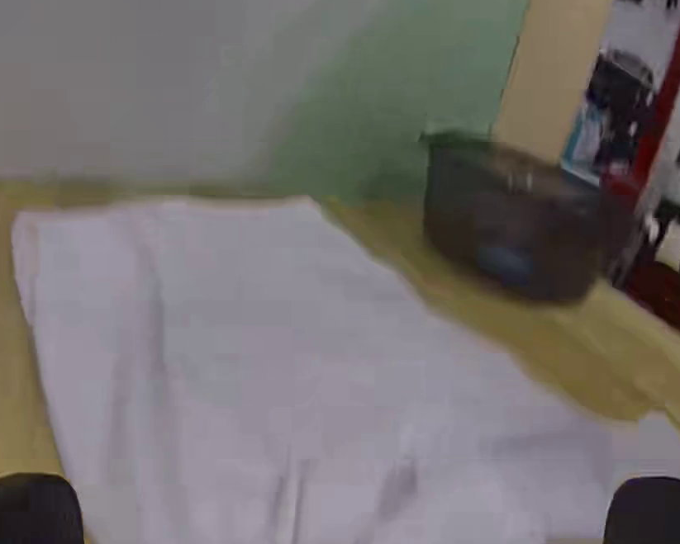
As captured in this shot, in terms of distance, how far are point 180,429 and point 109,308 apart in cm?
13.9

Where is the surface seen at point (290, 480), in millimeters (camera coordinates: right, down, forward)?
(-33, 139, 294)

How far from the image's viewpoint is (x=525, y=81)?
93.5cm

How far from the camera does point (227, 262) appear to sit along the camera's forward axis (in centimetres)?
49.0

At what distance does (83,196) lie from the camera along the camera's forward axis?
1.945ft

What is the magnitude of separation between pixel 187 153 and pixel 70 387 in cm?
43.0

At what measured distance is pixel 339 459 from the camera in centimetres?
31.7

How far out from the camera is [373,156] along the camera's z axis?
2.652 feet

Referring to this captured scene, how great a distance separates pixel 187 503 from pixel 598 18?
1328 millimetres

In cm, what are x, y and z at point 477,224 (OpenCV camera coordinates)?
(18.4, -6.2, 61.0)

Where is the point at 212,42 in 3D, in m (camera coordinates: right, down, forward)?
(-0.175, -0.312, 0.580)

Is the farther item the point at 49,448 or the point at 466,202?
the point at 466,202

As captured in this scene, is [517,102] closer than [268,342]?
No

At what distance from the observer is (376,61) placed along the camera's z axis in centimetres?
71.8

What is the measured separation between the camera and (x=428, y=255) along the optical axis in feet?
2.287

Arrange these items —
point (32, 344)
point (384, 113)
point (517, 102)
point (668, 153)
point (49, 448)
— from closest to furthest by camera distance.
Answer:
point (49, 448) < point (32, 344) < point (384, 113) < point (517, 102) < point (668, 153)

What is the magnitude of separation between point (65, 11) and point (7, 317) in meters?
0.384

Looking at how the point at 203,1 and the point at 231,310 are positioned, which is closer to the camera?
the point at 231,310

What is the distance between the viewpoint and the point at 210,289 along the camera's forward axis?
1.469ft

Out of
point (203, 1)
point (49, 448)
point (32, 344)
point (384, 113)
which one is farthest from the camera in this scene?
point (384, 113)

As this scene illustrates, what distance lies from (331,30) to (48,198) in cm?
47.5

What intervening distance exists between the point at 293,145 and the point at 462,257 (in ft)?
1.025

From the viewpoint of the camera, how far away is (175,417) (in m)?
0.314
